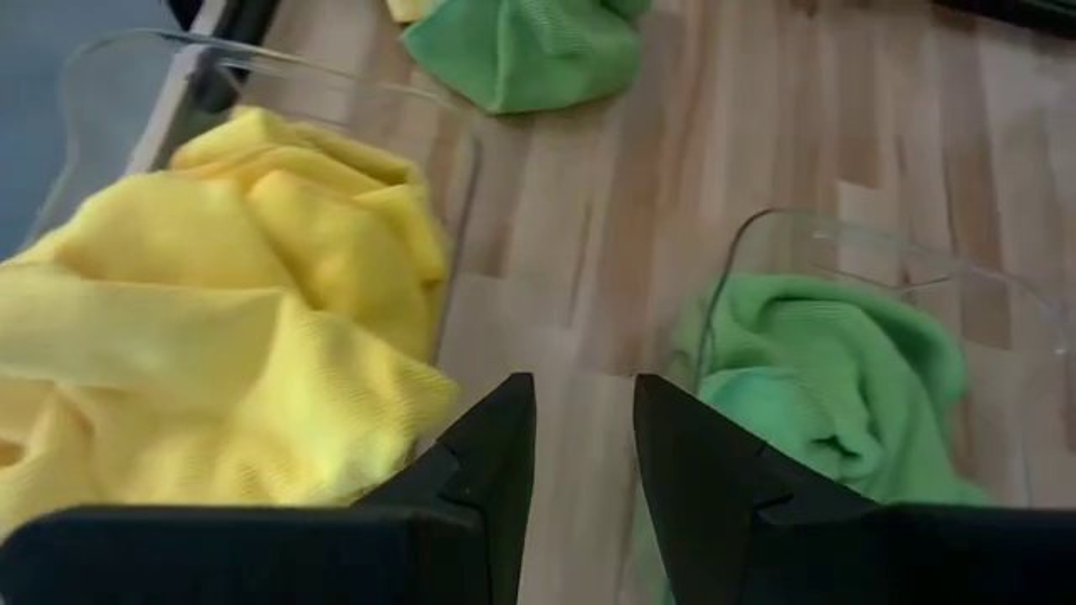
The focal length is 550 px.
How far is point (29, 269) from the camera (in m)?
0.169
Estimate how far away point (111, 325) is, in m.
0.170
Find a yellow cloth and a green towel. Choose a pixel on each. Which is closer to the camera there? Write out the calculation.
Yellow cloth: at (219, 311), depth ~ 18.6 cm
Green towel: at (532, 56), depth ~ 33.0 cm
Compare the depths: 18.6 < 33.0
Closer: yellow cloth
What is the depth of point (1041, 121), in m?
0.442
